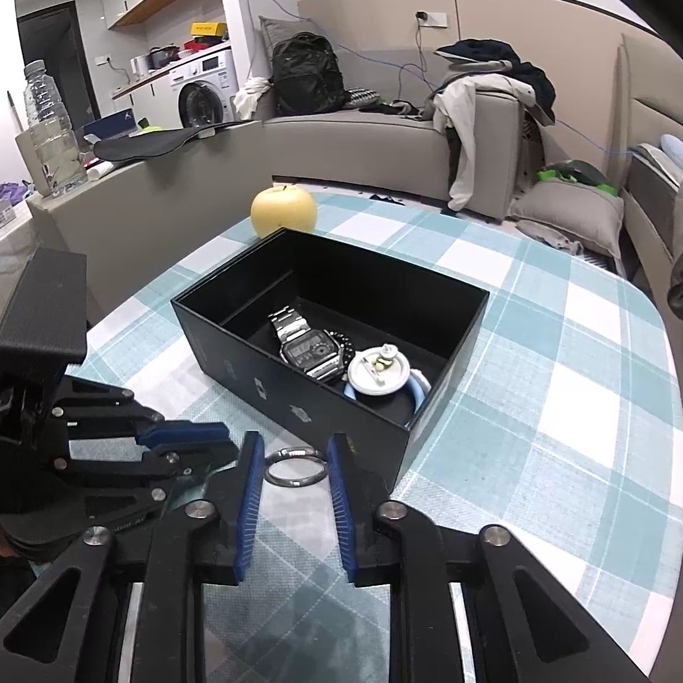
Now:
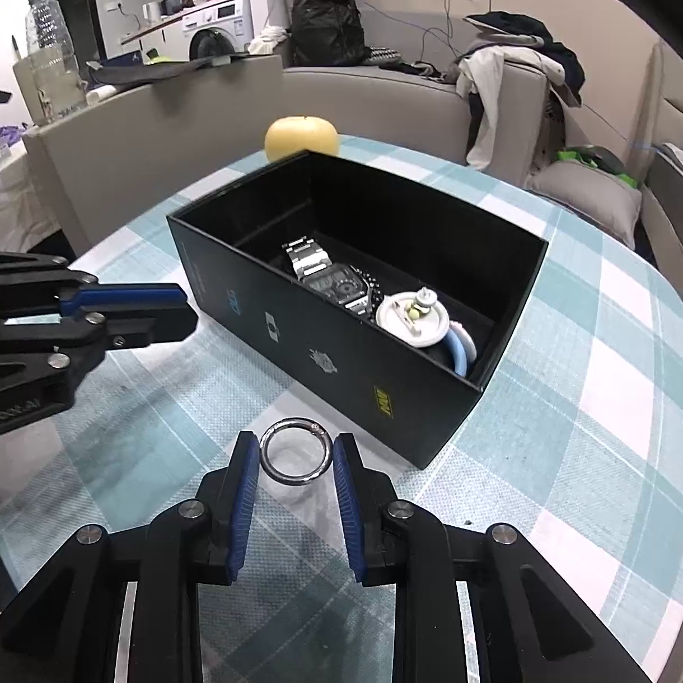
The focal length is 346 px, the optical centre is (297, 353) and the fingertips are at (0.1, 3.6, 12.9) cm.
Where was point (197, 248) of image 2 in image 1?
[197, 327]
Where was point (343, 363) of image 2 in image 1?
[315, 415]
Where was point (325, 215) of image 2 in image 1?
[305, 283]
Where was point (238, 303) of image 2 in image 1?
[233, 370]
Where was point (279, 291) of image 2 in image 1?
[263, 363]
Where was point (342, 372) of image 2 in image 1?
[316, 422]
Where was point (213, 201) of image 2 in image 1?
[207, 284]
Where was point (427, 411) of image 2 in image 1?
[382, 451]
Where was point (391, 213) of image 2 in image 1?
[359, 279]
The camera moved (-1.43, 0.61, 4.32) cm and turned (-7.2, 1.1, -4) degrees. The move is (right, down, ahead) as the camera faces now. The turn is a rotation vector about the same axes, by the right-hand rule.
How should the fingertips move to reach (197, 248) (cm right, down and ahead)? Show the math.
In image 1: (197, 327)
Lens distortion: too large to triangulate
Estimated depth ≈ 16.6 cm
Right of the camera ≈ -5.1 cm
Down from the camera ≈ -5.4 cm
From the fingertips = (right, down, depth) - fingertips = (-5.1, -5.4, 16.6) - (0.1, 3.6, 12.9) = (-5.2, -9.0, 3.7) cm
Between the fingers? no
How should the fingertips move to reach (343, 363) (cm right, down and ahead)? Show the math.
In image 1: (315, 415)
Lens distortion: small
With the camera's turn undone = (315, 415) rotated by (7.2, -1.1, 4) degrees = (305, 372)
Disparity in x = 305 - 343 = -38 px
Pixels from centre = 305 - 297 = 8 px
Depth = (focal length × move right - pixels from centre × move ahead) / disparity = (346 × (-1.43) - 8 × 4.32) / (-38) = (-494.78 - 34.56) / (-38) = -529.34 / (-38) = 13.9 cm
Right of the camera = (x - centre x) × depth / focal length = (343 - 297) × 13.9 / 346 = 1.8 cm
Down from the camera = (y - centre y) × depth / focal length = (363 - 353) × 13.9 / 346 = 0.4 cm
From the fingertips = (right, down, depth) - fingertips = (1.8, 0.4, 13.9) - (0.1, 3.6, 12.9) = (1.7, -3.2, 1.0) cm
Between the fingers? no
